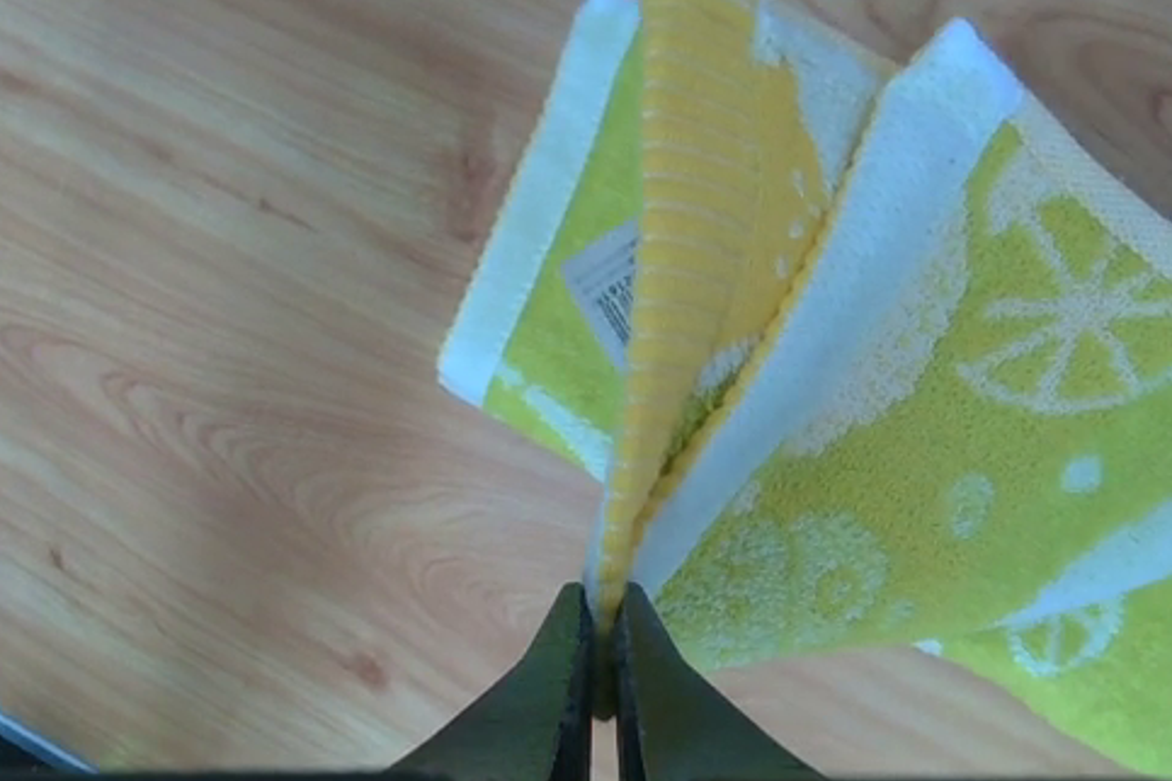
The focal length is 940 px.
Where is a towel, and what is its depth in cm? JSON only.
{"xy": [923, 391], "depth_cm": 20.9}
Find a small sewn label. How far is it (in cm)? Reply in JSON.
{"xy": [600, 275], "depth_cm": 25.0}
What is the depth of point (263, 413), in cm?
30.6
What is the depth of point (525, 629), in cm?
30.6
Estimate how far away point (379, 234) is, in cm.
27.4
